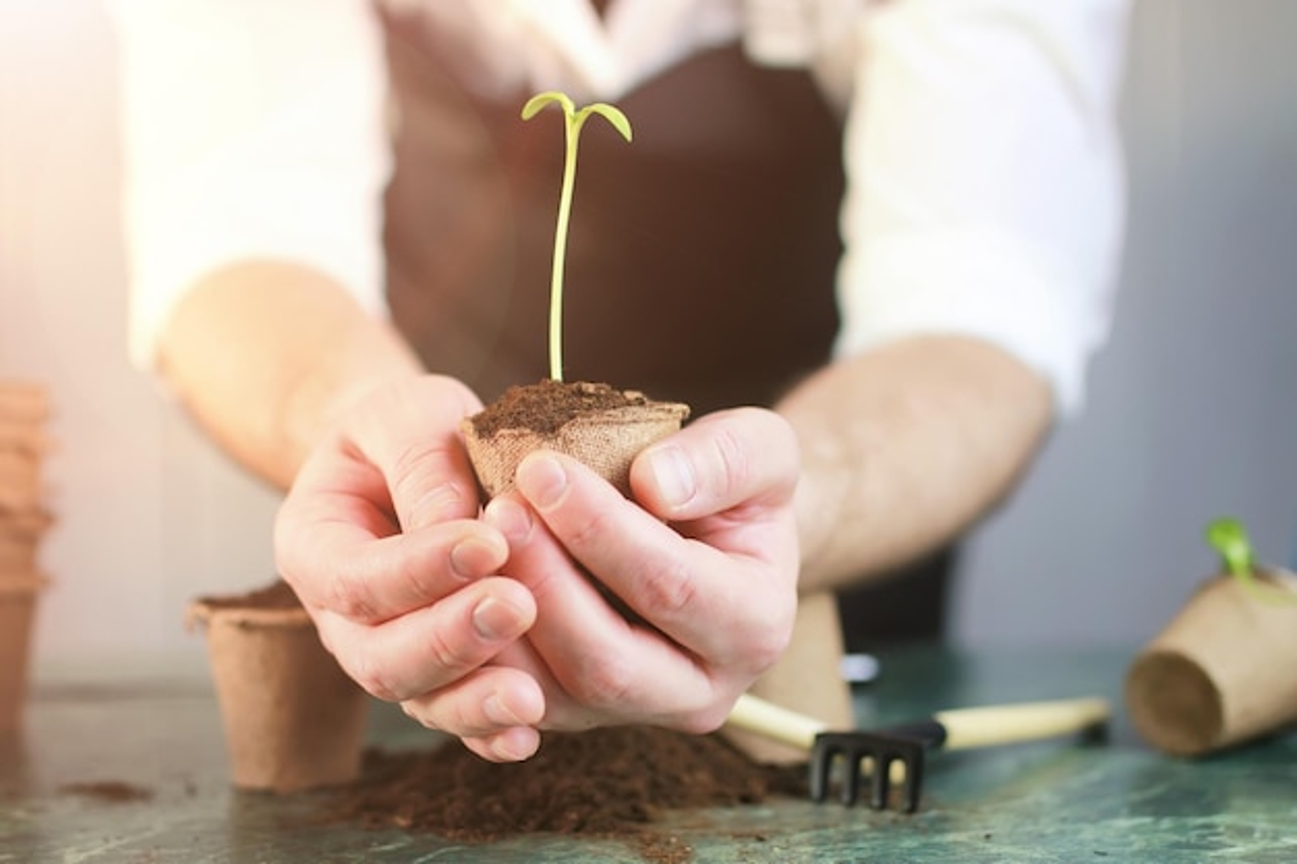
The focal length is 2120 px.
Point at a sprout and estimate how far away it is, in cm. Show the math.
Pixel: (566, 206)
Opposite edges: (552, 378), (570, 100)
Apparent size = √((570 - 552)² + (378 - 100)²) = 279 px
Actual size ≈ 7.5 cm
Distance from the camera = focal length × actual size / apparent size = 2120 × 7.5 / 279 = 57.0 cm
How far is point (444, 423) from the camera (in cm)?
58.5
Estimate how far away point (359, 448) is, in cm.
59.4
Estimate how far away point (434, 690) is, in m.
0.547
